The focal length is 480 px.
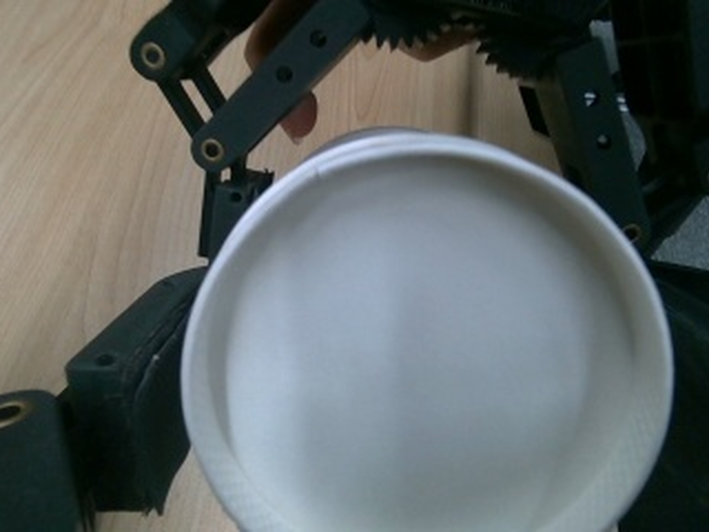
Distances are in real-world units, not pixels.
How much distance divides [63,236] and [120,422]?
23.1cm

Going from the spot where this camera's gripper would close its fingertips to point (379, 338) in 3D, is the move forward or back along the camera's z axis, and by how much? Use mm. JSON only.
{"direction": "back", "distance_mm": 42}

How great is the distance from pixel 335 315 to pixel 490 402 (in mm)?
28

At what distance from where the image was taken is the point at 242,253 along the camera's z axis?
0.224 feet

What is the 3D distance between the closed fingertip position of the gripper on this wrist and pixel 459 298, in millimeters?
44

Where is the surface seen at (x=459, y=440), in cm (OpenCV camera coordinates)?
(1.7, 2.8, 7.6)

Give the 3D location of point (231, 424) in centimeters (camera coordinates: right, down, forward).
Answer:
(-1.9, 2.4, 7.3)

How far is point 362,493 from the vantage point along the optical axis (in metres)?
0.08

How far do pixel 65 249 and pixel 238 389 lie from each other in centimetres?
22.8

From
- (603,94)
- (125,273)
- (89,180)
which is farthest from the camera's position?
(89,180)

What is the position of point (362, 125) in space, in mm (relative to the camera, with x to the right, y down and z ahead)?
(5, -89, 303)

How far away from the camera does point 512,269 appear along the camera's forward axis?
0.227 ft

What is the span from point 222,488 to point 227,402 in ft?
0.04

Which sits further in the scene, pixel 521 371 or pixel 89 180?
pixel 89 180

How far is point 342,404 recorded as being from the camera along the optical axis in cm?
7.4

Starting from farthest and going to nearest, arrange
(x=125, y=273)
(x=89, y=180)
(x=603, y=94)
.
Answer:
(x=89, y=180), (x=125, y=273), (x=603, y=94)

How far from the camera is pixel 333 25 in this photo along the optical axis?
9.7 cm

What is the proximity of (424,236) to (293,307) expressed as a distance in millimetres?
22

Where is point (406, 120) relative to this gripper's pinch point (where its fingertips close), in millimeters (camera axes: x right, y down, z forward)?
(24, -100, 194)

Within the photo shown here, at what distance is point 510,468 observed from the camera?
0.252ft

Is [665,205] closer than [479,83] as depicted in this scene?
Yes

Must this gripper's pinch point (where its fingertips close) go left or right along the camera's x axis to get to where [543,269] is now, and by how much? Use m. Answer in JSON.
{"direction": "right", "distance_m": 0.018}

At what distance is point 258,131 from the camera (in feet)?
0.34

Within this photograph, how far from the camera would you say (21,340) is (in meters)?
0.23

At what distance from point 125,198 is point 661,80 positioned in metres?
0.26

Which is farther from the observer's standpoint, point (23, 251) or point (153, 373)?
point (23, 251)

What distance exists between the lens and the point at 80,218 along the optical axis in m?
0.26
